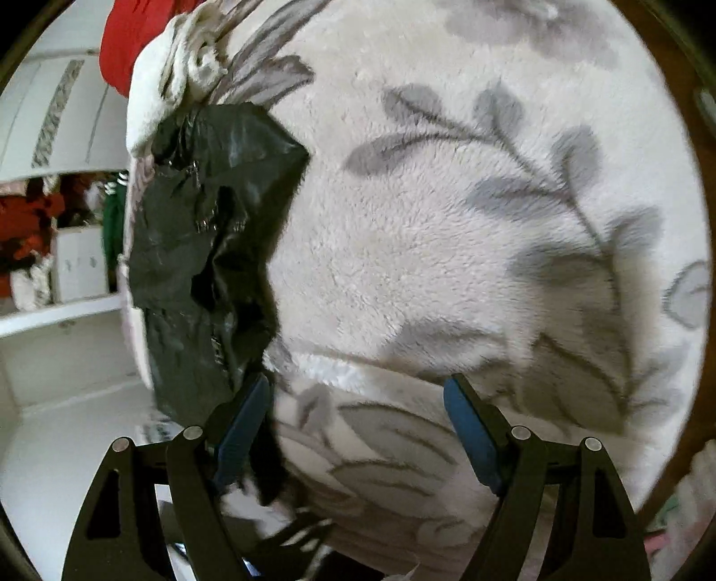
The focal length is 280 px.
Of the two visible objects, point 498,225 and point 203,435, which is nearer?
point 203,435

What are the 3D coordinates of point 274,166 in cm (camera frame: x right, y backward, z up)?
(-6.3, -19.2, 10.6)

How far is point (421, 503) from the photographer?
176mm

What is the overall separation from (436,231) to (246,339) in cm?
18.4

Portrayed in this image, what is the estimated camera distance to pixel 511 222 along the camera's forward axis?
4.81 inches

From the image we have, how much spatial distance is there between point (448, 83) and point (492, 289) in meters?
0.127

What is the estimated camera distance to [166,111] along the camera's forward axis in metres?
0.262

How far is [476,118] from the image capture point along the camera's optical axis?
0.390 feet

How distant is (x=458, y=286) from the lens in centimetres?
14.4

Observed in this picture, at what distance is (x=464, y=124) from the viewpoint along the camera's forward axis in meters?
0.124

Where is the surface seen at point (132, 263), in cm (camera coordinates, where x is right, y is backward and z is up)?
(-46.3, -43.6, 8.2)

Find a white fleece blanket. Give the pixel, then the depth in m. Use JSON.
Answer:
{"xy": [448, 232], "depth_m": 0.143}

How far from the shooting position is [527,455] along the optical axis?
0.058 m

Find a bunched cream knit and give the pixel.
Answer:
(188,61)

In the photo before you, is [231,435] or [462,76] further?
[462,76]

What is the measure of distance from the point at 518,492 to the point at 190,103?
0.487m

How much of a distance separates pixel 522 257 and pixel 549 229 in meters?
0.022

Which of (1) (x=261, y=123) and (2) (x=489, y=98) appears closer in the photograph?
(2) (x=489, y=98)

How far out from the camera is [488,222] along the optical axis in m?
0.129
